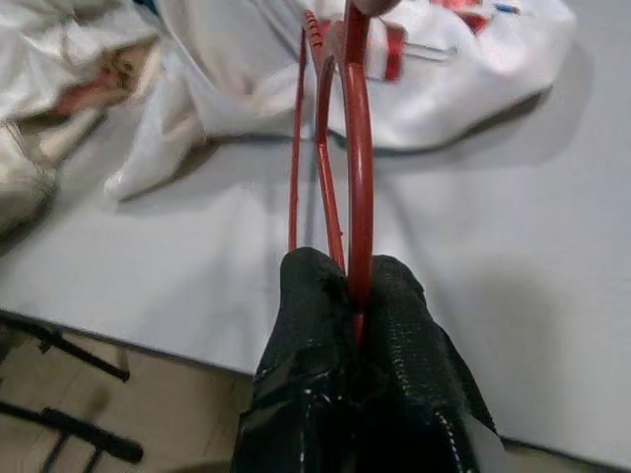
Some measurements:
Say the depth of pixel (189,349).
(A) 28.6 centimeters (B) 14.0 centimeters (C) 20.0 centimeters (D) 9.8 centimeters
C

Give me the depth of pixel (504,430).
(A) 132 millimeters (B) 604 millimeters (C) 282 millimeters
A

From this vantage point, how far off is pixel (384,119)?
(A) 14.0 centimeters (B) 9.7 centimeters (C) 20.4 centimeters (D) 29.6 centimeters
C

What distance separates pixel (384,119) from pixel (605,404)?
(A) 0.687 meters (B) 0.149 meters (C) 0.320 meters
B

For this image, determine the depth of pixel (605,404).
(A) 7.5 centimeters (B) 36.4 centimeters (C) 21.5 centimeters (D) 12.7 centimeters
D

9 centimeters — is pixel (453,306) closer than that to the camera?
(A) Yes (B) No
B

